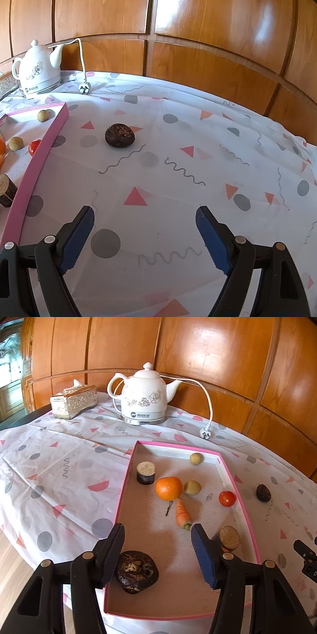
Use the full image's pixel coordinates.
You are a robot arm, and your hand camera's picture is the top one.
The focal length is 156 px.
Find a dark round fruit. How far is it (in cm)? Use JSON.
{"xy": [119, 139], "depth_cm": 22.3}
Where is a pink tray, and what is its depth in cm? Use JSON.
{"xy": [46, 150], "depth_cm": 20.3}
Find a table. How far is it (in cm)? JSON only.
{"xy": [173, 165], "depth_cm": 22.5}
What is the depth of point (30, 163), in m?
0.156
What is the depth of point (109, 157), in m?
0.222
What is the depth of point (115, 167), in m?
0.211
